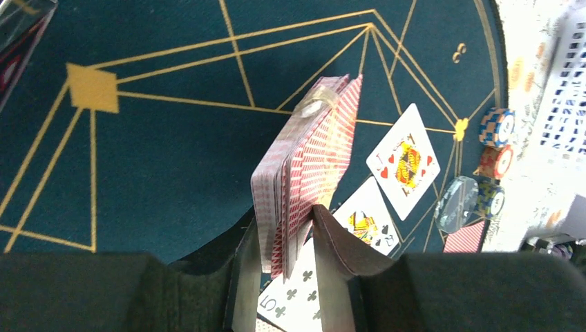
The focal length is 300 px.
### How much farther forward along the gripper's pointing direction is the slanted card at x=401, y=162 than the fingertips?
8.0 centimetres

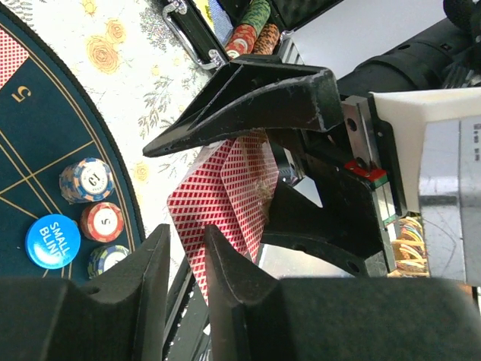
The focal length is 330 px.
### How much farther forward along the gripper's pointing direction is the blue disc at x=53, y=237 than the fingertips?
7.4 centimetres

